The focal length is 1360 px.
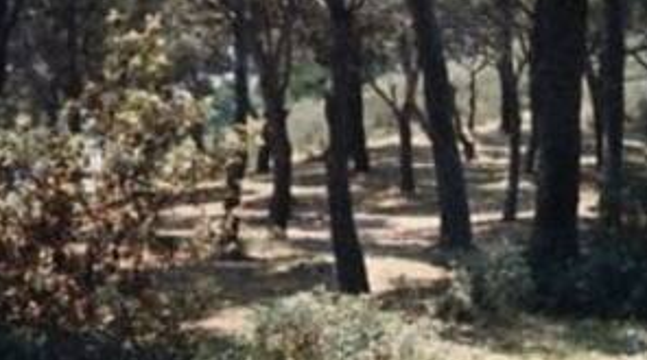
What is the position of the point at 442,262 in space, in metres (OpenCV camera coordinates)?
(1.32, 0.92, 15.00)

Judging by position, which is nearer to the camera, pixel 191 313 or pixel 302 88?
pixel 191 313

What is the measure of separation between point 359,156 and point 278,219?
9.44 meters

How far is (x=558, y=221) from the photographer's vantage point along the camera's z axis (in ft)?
41.1

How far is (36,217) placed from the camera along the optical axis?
6.50 metres

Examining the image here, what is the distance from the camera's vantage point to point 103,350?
4450 millimetres

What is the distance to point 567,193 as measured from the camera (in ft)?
40.8

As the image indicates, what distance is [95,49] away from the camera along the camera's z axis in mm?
24736

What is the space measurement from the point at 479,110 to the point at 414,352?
109 feet

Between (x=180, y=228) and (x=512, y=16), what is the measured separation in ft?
41.5

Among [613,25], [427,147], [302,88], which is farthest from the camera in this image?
[427,147]

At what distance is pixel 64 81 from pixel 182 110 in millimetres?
18303

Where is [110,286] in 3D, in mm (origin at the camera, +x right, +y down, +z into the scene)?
(-1016, 512, 6495)

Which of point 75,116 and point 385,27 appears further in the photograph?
point 385,27

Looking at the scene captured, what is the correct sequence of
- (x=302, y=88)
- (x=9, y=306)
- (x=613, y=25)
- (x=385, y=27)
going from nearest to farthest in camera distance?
(x=9, y=306) < (x=613, y=25) < (x=385, y=27) < (x=302, y=88)

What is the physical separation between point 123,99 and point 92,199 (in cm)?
57

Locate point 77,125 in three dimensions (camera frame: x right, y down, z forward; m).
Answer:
(-1.30, -0.29, 7.24)

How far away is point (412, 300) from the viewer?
37.7ft

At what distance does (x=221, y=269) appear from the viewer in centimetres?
1399

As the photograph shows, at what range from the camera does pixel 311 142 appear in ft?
112

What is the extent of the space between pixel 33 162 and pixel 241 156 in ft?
4.23

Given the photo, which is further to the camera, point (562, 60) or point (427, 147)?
point (427, 147)

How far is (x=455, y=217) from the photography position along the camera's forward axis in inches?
632
